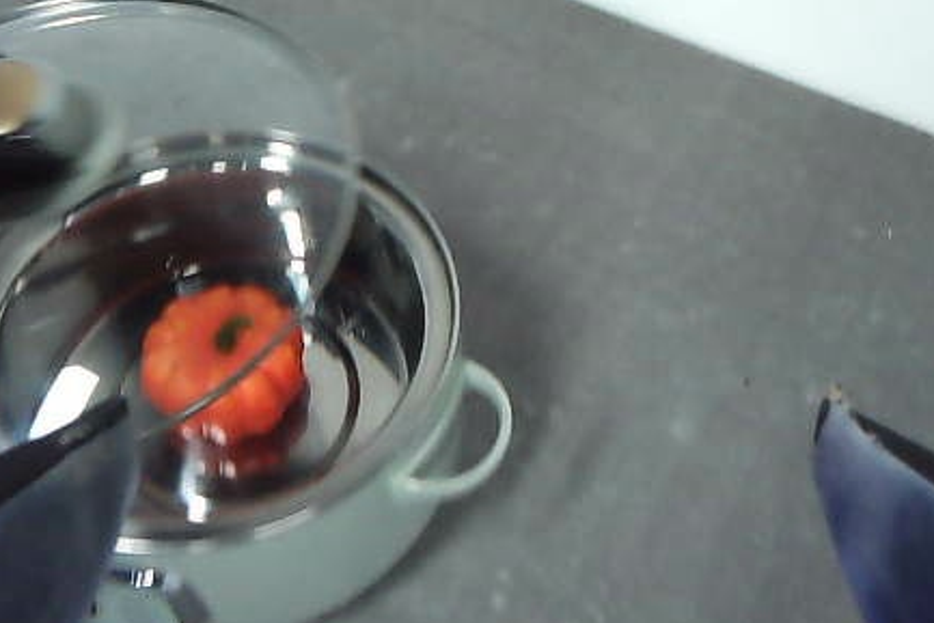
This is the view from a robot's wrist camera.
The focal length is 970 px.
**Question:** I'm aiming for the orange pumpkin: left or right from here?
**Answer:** Left

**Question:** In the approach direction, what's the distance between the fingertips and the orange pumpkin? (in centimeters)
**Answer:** 31.8 cm

